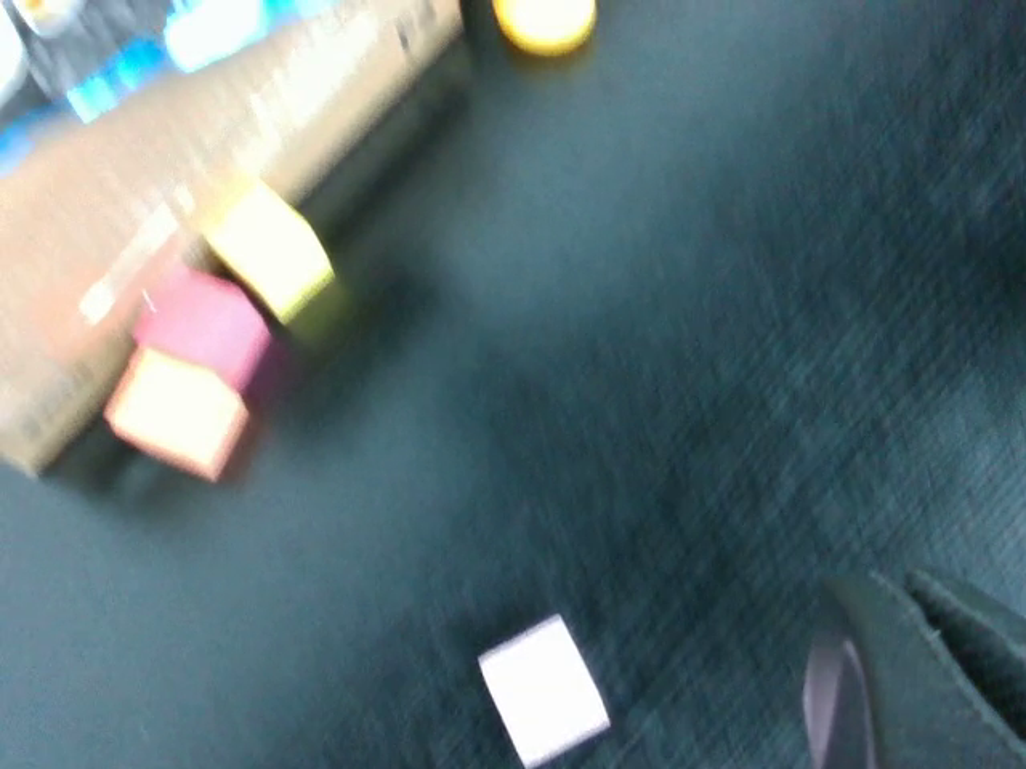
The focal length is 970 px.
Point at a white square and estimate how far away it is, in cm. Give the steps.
Pixel: (542, 689)
Endpoints: (501, 713), (587, 670)
Span in pixels = sqrt((587 - 501)**2 + (713 - 670)**2) = 96 px
True span ~ 3.8 cm
Depth = focal length * true span / span in pixels = 970 * 3.8 / 96 = 38.4 cm
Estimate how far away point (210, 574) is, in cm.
41.7
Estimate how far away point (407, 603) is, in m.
0.405
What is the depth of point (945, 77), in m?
0.470
